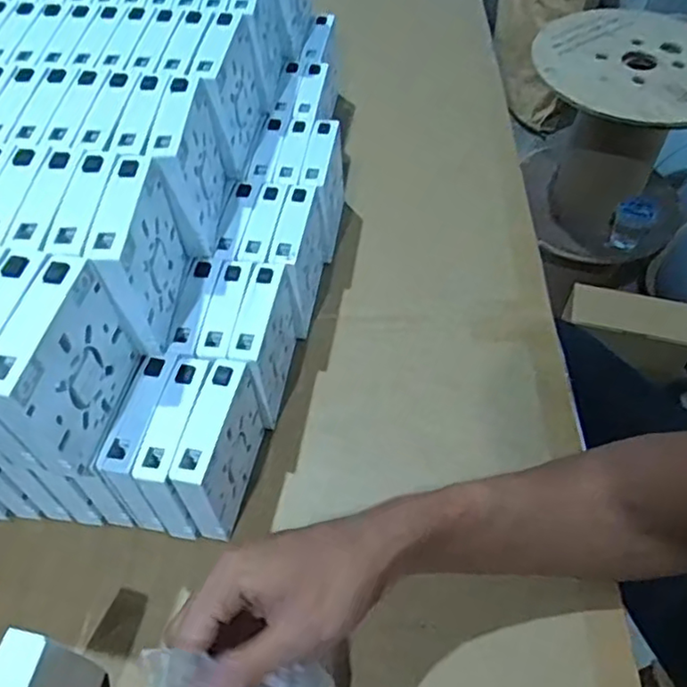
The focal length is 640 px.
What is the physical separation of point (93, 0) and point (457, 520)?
18.49 inches

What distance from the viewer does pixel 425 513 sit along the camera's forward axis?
33.5 centimetres

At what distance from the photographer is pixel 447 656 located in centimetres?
36.5

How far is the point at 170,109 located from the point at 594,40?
0.940 meters

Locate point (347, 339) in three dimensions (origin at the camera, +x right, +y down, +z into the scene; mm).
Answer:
(3, -3, 514)

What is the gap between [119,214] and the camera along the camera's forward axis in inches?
14.18

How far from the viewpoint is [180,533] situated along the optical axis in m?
0.412

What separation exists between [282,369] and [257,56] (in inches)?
10.10

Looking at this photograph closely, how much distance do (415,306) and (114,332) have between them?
0.843ft

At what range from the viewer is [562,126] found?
1.800 m

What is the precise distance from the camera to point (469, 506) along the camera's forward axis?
1.125ft

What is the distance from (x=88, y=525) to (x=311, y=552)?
188 mm

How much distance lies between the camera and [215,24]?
0.480 m

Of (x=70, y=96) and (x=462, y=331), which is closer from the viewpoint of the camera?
(x=70, y=96)

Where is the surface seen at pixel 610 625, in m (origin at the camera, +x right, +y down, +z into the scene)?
(0.161, 0.170, 0.370)

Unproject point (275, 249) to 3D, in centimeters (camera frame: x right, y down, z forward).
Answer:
(-4.9, -6.7, 46.5)

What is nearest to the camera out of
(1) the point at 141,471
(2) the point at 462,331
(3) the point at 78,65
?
(1) the point at 141,471

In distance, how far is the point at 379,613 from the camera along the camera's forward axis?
376 mm

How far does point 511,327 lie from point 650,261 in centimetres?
80.1

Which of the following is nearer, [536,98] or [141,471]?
[141,471]

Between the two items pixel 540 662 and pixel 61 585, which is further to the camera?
pixel 61 585

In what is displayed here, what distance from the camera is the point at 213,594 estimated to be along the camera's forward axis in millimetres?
315

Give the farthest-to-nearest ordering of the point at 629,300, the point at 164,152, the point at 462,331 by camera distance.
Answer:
the point at 629,300 > the point at 462,331 > the point at 164,152
